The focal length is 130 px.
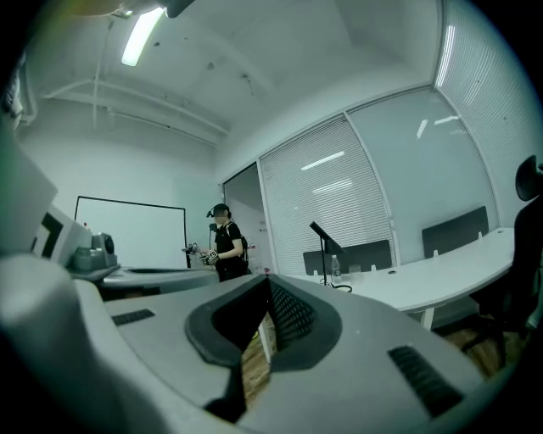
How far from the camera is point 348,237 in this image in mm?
1047

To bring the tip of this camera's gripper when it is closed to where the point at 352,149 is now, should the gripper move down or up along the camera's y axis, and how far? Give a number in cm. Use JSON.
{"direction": "up", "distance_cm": 68.5}

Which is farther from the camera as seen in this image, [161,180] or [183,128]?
[183,128]

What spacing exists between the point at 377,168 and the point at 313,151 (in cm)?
67.3

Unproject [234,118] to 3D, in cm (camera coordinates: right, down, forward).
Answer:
(-70.6, -183.9, 204.2)

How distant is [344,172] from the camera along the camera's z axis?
1092 mm

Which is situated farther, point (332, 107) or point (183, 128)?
point (183, 128)

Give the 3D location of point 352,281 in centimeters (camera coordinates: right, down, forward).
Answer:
(60.4, 50.2, 80.1)

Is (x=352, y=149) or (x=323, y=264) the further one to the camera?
(x=352, y=149)

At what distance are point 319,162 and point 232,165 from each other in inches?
57.40

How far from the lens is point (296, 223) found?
1.36 metres

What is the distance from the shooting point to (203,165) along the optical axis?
85.14 inches

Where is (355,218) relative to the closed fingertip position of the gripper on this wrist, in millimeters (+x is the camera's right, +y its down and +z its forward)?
(753, -23, 911)

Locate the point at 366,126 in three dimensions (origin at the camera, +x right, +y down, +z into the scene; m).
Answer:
(0.931, -0.873, 0.944)

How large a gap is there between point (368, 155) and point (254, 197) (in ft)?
8.25

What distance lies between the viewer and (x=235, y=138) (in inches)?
81.13

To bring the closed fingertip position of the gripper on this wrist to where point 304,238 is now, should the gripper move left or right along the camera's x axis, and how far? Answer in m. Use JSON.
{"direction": "right", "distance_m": 0.345}

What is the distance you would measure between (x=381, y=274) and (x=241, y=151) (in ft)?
7.68

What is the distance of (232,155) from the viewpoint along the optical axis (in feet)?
6.80

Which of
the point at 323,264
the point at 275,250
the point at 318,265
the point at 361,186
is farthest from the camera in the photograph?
the point at 275,250

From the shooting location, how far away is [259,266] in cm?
260.8

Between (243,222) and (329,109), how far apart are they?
241.8 centimetres

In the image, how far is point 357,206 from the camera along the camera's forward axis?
1.01 metres

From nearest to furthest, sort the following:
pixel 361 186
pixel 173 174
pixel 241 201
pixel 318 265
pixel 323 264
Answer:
pixel 323 264 → pixel 361 186 → pixel 318 265 → pixel 173 174 → pixel 241 201

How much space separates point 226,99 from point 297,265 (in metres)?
2.72

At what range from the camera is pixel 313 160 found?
50.20 inches

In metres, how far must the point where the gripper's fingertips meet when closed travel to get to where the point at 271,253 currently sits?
1.46
